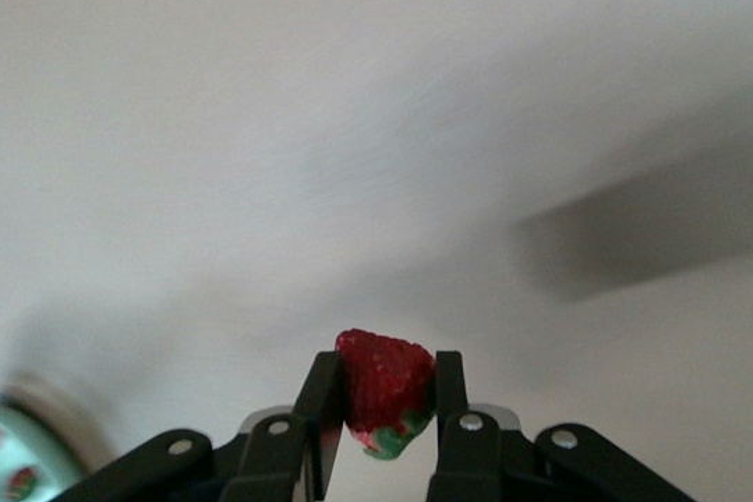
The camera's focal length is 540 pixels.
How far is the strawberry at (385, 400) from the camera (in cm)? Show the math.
Physical size: about 3.3 cm
Edges: (385, 336), (385, 460)
Size in the image = 460 - 336 = 124 px
Distance from the camera = focal length * physical size / size in the image = 540 * 3.3 / 124 = 14.4 cm
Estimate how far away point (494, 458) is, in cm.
10.5
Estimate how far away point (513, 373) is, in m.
0.223
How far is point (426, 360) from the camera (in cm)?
15.4
